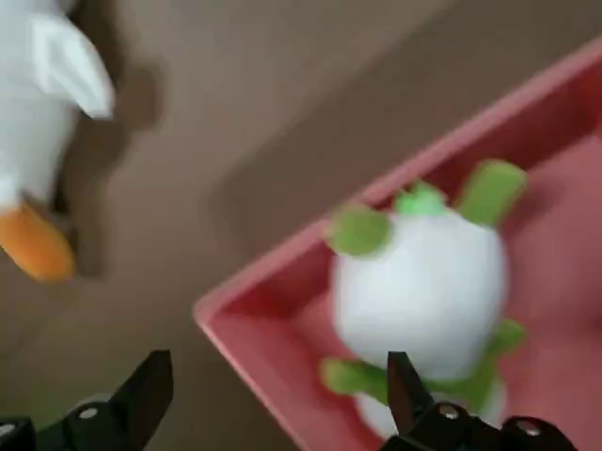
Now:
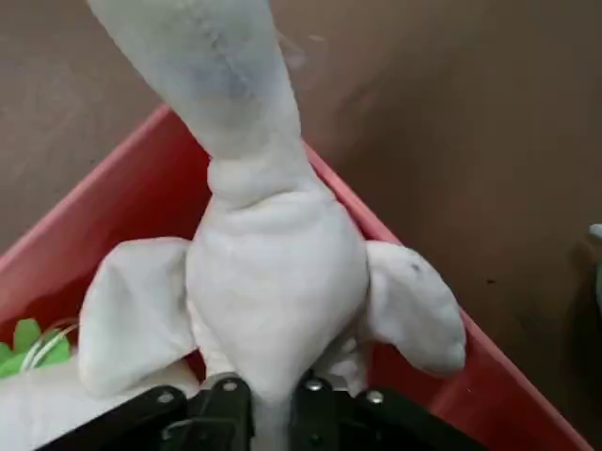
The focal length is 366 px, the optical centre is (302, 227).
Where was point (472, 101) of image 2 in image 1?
out of view
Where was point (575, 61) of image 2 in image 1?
out of view
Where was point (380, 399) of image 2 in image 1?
on the gripper
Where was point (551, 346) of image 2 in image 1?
out of view
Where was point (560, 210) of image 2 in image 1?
out of view
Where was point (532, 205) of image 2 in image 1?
out of view
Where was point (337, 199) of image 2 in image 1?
out of view
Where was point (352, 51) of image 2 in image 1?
out of view
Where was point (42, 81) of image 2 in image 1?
out of view
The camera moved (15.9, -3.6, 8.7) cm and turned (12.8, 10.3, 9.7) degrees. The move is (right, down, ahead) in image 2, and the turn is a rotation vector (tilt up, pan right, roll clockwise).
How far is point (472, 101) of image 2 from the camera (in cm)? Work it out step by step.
In image 1: out of view, so can't triangulate
Depth ≈ 24.3 cm
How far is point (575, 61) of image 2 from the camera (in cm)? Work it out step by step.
In image 1: out of view, so can't triangulate
Depth ≈ 24.7 cm
